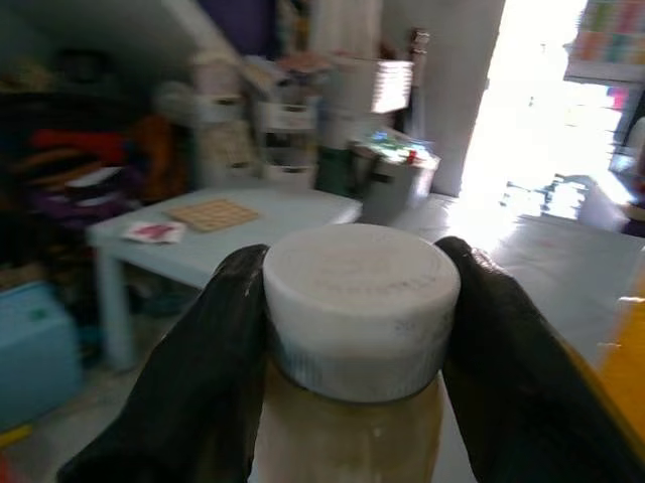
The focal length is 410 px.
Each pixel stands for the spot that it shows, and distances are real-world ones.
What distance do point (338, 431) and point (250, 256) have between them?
3.8cm

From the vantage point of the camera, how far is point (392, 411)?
0.240 ft

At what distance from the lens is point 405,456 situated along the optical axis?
0.079 metres

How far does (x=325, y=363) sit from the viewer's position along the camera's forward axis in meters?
0.068

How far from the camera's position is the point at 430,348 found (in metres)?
0.070

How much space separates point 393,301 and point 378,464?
36 mm

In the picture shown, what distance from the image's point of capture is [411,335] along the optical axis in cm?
6.6

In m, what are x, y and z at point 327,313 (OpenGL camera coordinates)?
(0.001, -0.012, -0.064)

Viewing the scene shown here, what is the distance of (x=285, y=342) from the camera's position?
7.1cm

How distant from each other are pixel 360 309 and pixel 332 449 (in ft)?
0.106

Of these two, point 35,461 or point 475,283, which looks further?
point 35,461

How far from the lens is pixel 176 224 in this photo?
107.8 centimetres

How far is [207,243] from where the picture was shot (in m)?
1.006

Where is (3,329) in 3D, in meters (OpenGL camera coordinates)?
(-0.705, -0.202, -0.893)

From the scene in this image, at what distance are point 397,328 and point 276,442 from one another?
39mm

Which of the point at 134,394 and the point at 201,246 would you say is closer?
the point at 134,394

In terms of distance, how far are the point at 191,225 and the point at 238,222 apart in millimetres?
125

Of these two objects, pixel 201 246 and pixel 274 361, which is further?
pixel 201 246

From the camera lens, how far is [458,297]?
7.7cm

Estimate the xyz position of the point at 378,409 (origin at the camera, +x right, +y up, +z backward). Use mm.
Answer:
(10, -31, -73)
